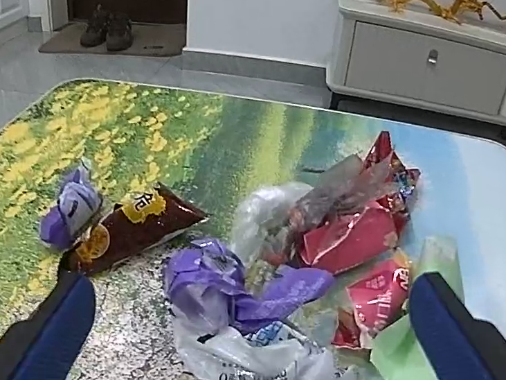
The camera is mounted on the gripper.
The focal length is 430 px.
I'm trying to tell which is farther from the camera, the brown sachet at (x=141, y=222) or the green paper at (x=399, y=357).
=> The brown sachet lies farther out.
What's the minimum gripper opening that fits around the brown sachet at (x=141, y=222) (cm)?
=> Probably around 3.6 cm.
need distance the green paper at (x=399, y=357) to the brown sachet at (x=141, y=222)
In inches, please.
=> That's roughly 7.1 in.
